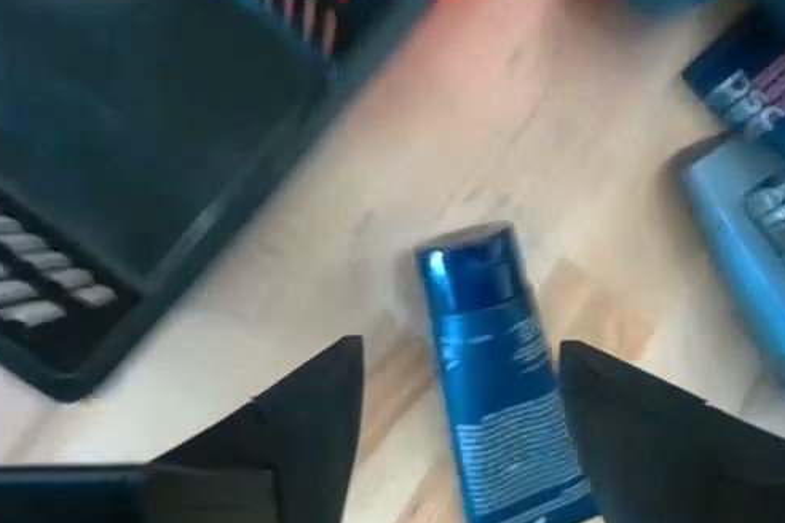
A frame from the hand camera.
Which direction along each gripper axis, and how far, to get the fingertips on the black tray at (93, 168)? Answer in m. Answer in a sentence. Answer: In the gripper frame, the offset from the fingertips to the black tray at (93, 168) is 0.096 m to the left, 0.034 m up and 0.040 m forward.
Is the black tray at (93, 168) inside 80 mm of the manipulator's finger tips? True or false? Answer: False
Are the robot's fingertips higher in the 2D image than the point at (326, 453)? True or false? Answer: True.
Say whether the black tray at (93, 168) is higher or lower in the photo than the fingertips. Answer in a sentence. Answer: The black tray at (93, 168) is higher in the photo.
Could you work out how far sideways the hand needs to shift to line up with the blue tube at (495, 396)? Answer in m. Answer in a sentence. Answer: Lining my fingers up with the blue tube at (495, 396) takes a sideways move of 0.011 m to the right.
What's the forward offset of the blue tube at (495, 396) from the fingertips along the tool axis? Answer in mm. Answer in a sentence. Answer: The approach depth from the fingertips to the blue tube at (495, 396) is about 23 mm.
